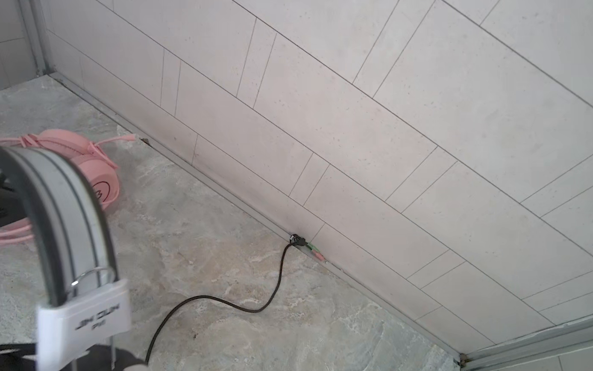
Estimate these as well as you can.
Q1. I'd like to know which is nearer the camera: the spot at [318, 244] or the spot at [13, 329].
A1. the spot at [13, 329]

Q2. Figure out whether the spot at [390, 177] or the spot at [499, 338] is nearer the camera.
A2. the spot at [390, 177]

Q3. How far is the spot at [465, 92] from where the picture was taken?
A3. 0.424 metres

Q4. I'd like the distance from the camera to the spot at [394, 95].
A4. 0.460 metres

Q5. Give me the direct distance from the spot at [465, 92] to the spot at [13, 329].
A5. 0.686 metres

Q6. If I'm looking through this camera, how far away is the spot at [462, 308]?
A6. 0.604 metres

